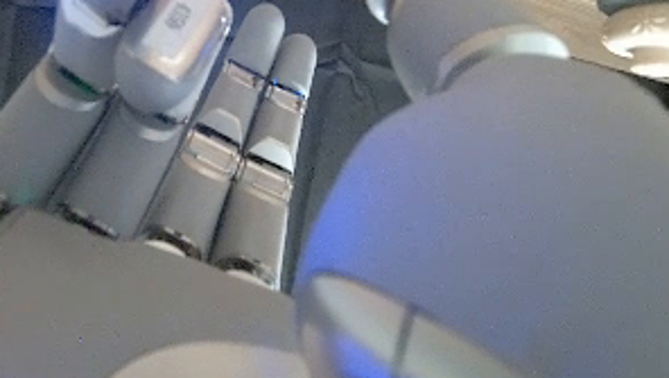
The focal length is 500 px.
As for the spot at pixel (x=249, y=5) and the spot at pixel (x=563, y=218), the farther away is the spot at pixel (x=249, y=5).
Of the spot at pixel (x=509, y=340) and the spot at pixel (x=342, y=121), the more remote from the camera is the spot at pixel (x=342, y=121).
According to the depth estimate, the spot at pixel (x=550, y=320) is 4.8 centimeters from the camera.
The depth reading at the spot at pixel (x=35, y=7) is 47.8 centimeters.
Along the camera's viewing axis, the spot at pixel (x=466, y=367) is 4.8 centimeters out.
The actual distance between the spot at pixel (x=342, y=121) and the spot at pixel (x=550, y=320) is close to 61.9 centimeters.
